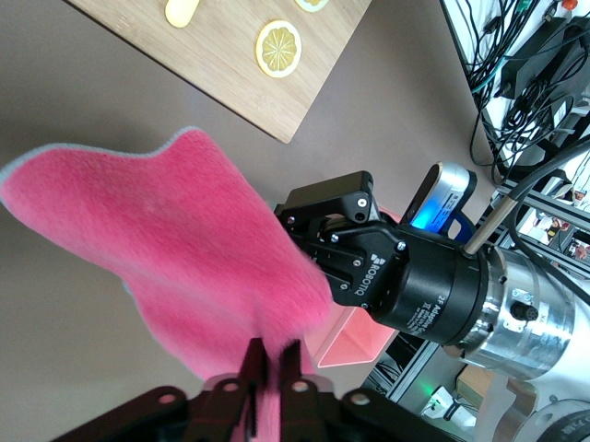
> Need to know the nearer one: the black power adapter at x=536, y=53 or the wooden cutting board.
wooden cutting board
